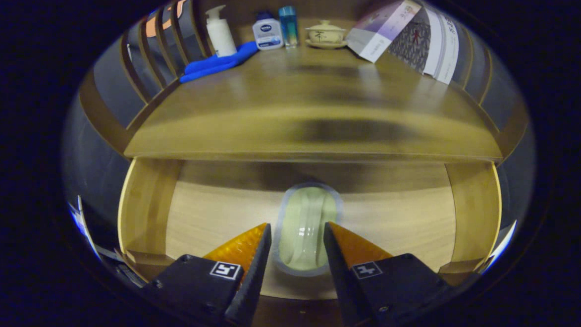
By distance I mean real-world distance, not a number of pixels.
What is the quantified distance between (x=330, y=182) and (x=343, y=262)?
13.1 centimetres

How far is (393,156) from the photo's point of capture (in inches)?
3.42

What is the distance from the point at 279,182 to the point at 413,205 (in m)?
0.19

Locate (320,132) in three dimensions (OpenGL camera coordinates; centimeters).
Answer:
(1.9, 2.3, -10.1)

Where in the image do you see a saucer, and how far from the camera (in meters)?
[326,46], 0.214 meters

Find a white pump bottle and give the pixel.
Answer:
[220,31]

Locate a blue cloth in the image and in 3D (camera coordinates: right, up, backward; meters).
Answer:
(219,62), at (-0.129, 0.203, -0.204)

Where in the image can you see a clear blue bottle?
[289,25]

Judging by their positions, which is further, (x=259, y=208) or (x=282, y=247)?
(x=259, y=208)

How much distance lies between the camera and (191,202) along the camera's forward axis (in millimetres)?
208

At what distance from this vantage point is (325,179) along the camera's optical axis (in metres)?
0.20

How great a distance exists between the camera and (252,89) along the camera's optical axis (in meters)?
0.15

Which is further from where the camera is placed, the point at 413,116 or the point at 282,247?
the point at 282,247

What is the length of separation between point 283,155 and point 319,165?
0.12 metres

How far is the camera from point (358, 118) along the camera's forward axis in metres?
0.10

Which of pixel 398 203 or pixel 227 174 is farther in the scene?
pixel 227 174

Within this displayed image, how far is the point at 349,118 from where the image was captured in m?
0.11

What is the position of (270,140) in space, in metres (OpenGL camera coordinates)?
(-0.013, 0.017, -0.101)

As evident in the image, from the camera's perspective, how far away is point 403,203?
0.537ft

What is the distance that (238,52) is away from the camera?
0.23m

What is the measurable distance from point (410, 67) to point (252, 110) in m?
0.30
